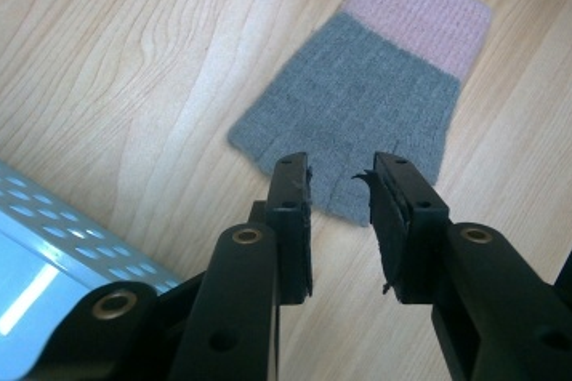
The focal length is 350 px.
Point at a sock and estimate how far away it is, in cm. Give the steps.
Location: (358, 98)
Edges: (313, 36), (443, 146)
Size in pixels = sqrt((443 - 313)**2 + (146 - 36)**2) = 170 px
Real size ~ 10.1 cm
Depth = focal length * real size / size in pixels = 350 * 10.1 / 170 = 20.8 cm
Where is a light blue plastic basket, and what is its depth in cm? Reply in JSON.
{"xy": [52, 256], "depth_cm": 10.5}
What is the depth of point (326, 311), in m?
0.192
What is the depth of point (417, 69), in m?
0.211
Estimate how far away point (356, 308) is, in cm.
19.4
